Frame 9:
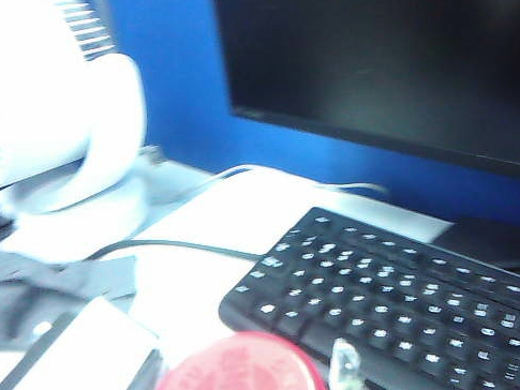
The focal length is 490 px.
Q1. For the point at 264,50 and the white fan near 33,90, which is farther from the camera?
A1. the white fan near 33,90

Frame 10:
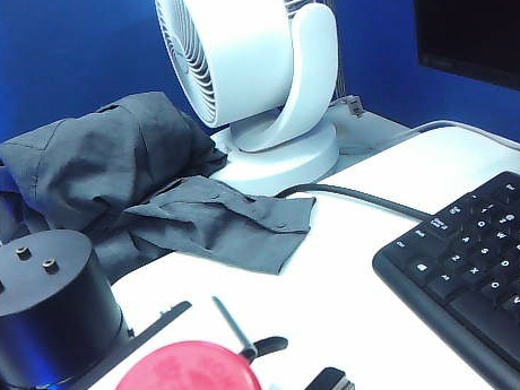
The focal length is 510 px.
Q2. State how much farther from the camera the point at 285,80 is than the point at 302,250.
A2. 96 mm

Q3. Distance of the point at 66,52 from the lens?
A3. 642 mm

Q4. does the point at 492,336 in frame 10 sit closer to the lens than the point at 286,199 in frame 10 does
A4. yes

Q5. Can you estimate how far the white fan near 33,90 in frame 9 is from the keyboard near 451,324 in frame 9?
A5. 413 mm

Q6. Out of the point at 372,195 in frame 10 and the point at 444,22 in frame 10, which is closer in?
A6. the point at 444,22 in frame 10

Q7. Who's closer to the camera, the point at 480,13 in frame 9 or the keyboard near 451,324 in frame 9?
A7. the point at 480,13 in frame 9

